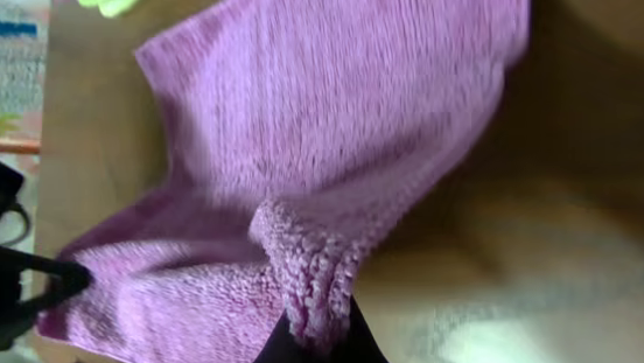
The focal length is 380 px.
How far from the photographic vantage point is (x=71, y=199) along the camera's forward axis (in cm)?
58.7

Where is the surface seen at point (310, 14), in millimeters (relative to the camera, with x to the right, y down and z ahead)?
(-7, -100, 223)

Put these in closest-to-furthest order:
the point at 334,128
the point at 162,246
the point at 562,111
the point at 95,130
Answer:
1. the point at 562,111
2. the point at 334,128
3. the point at 162,246
4. the point at 95,130

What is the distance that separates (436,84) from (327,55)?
0.073 meters

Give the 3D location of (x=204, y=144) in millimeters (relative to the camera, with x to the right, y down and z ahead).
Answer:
(-92, -29, 295)

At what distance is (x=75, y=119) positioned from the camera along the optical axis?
23.76 inches

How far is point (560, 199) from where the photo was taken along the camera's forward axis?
0.436 ft

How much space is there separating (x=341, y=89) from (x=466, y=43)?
71 millimetres

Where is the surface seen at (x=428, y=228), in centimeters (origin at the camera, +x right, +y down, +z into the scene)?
(4.7, 2.0, 16.7)

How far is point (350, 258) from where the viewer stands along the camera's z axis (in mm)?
86

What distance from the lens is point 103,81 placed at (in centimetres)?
51.0

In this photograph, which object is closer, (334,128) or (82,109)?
(334,128)

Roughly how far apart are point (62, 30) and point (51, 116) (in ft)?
0.539

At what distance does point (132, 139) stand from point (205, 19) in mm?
196

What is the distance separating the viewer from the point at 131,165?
1.368ft

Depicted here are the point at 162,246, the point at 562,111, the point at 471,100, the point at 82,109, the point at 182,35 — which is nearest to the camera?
the point at 562,111

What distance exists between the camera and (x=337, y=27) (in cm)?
20.9

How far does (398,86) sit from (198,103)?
18.3cm

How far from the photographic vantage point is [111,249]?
0.843ft

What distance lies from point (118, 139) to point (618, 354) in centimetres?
48.6

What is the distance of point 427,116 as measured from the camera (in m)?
0.171

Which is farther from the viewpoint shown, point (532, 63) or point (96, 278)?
point (96, 278)

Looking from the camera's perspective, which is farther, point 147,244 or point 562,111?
point 147,244
